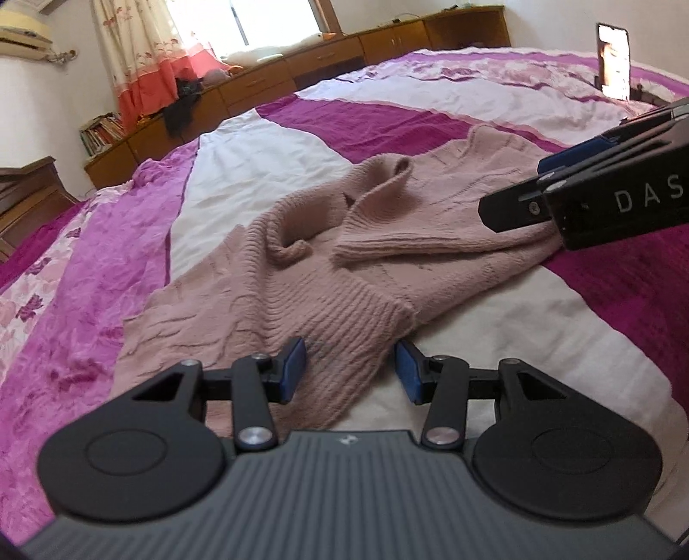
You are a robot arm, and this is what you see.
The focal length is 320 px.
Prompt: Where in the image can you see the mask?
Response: Can't see any mask

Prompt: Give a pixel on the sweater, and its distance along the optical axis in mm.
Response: x=302, y=267, 223 millimeters

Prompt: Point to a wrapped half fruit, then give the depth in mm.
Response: Not in frame

